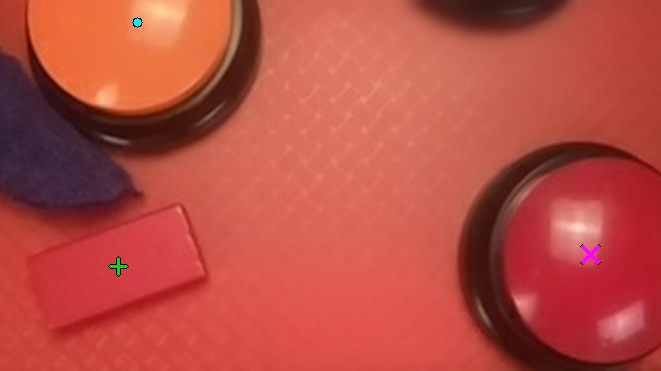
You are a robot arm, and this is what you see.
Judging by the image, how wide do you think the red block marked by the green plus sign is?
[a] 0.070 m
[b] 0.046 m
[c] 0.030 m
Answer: c
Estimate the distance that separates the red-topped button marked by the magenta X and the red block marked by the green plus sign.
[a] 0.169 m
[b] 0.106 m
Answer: a
